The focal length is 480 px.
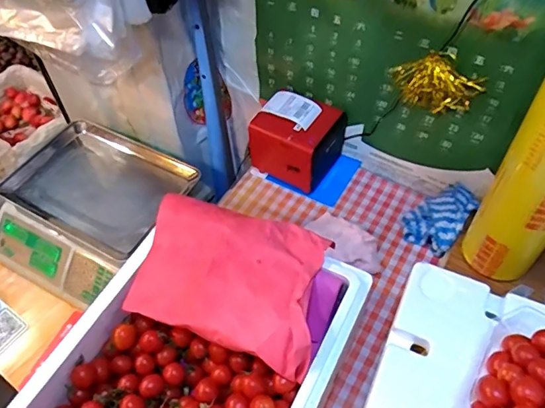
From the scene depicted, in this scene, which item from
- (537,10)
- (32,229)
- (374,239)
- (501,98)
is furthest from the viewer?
(32,229)

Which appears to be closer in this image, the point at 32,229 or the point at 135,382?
the point at 135,382

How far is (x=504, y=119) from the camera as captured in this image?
27.84 inches

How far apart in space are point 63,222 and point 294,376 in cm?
62.1

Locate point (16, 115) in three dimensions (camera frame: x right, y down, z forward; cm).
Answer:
(-86.4, -29.8, 162.3)

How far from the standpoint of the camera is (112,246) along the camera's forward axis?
0.929 m

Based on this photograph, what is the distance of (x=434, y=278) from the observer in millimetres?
568

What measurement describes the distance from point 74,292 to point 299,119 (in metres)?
0.524

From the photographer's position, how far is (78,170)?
3.245ft

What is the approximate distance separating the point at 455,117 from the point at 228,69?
43.1 cm

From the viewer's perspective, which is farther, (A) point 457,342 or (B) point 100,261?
(B) point 100,261

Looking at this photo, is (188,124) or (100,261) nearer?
(100,261)

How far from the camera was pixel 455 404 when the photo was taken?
1.571 feet

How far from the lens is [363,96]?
794 millimetres

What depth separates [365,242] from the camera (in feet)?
2.525

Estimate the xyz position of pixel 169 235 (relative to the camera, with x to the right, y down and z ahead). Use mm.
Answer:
(-135, 41, 631)

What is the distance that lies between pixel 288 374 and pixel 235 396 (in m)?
0.077

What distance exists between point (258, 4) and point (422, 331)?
561 mm

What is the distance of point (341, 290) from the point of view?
597 millimetres

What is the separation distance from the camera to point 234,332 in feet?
1.797

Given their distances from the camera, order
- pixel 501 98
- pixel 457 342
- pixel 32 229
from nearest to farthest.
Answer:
pixel 457 342
pixel 501 98
pixel 32 229

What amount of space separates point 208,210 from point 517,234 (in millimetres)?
404

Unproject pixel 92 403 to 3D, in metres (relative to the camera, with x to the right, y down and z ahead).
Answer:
(-0.208, 0.232, 0.559)
